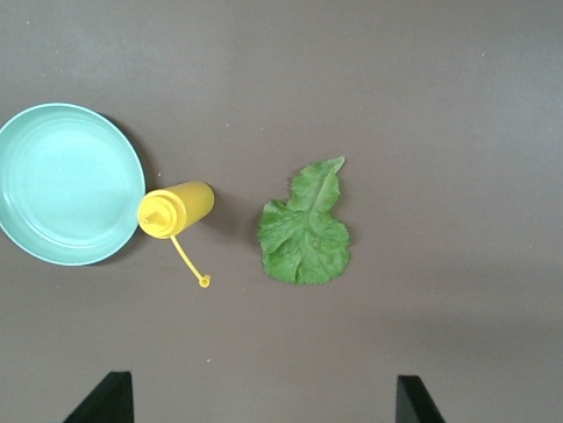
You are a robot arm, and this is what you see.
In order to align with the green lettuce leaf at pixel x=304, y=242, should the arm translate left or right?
Right.
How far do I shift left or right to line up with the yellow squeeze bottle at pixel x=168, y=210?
Left by 10.7 centimetres.
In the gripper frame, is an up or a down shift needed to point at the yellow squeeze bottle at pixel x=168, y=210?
Up.
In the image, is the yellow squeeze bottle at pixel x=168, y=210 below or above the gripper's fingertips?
Above.
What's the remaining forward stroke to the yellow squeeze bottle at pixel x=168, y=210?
~26.0 centimetres.
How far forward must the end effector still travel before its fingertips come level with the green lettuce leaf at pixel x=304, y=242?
~40.5 centimetres.
